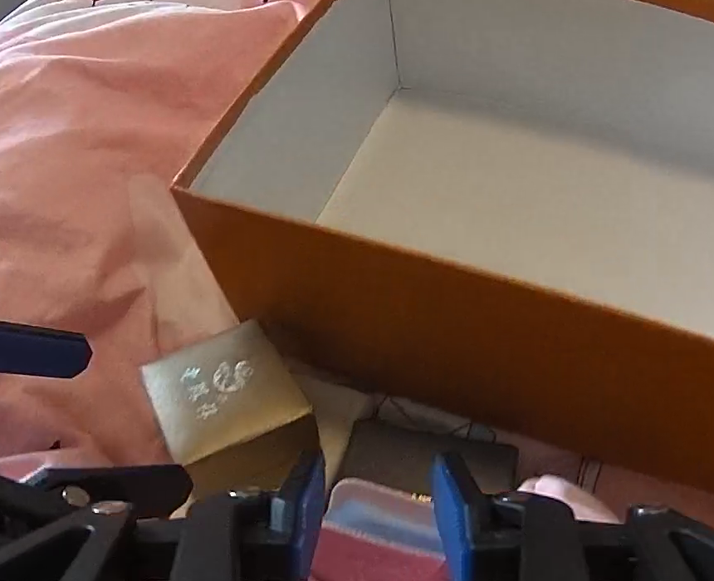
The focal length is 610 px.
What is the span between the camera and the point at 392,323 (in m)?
0.241

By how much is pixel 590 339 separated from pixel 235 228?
5.19 inches

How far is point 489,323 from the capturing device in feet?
0.699

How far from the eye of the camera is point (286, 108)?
0.296 metres

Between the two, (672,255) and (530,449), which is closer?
(530,449)

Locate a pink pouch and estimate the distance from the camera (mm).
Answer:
(367, 557), 187 mm

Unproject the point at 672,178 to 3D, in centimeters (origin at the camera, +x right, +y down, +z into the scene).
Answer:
(19.4, -7.1, 34.7)

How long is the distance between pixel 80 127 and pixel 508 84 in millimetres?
262

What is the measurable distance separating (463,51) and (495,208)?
4.14 inches

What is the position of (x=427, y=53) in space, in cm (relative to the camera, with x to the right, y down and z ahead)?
(4.5, -15.4, 38.2)

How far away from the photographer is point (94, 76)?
0.348 meters

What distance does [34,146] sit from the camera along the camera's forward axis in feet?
0.999

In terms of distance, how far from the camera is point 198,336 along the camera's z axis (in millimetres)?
316

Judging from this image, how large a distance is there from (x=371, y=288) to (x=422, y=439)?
0.286 ft

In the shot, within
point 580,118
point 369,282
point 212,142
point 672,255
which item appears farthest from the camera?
point 580,118

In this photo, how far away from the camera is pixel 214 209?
0.733 ft

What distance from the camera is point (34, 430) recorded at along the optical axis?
250 mm

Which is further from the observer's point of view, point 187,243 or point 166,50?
point 166,50
